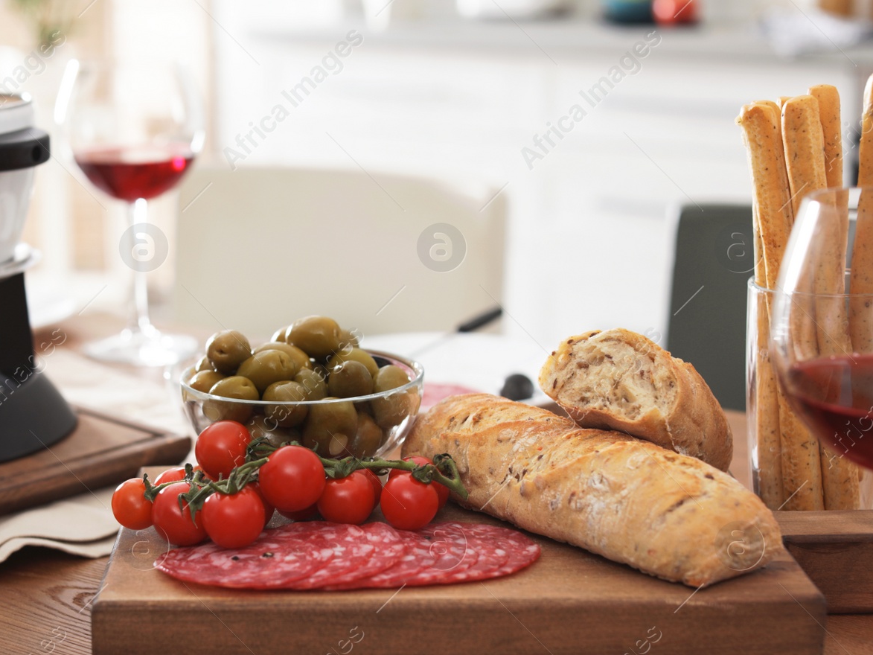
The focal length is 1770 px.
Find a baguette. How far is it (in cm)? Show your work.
Position in the image: (600, 490)
Edge pixels: (417, 423), (775, 551)
Size in the image = √((775 - 417)² + (551 - 423)²) = 380 px
True size ≈ 18.4 cm
Depth = focal length · true size / size in the image = 1770 · 18.4 / 380 = 85.7 cm
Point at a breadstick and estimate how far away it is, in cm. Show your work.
Position in the image: (835, 286)
Edge pixels: (828, 85), (839, 507)
Size in the image = √((839 - 828)² + (507 - 85)²) = 422 px
True size ≈ 20.8 cm
Depth = focal length · true size / size in the image = 1770 · 20.8 / 422 = 87.2 cm
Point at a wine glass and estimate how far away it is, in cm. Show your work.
Position in the image: (132, 170)
Edge pixels: (126, 63), (149, 365)
Size in the image = √((149 - 126)² + (365 - 63)²) = 303 px
True size ≈ 24.2 cm
Depth = focal length · true size / size in the image = 1770 · 24.2 / 303 = 141.4 cm
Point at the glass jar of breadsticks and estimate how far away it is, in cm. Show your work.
Position in the image: (779, 198)
Edge pixels: (797, 508), (811, 87)
Size in the image = √((811 - 797)² + (508 - 87)²) = 421 px
True size ≈ 21.1 cm
Depth = focal length · true size / size in the image = 1770 · 21.1 / 421 = 88.7 cm
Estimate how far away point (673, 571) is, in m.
0.825
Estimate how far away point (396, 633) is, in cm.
82.0
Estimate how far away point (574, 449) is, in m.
0.878
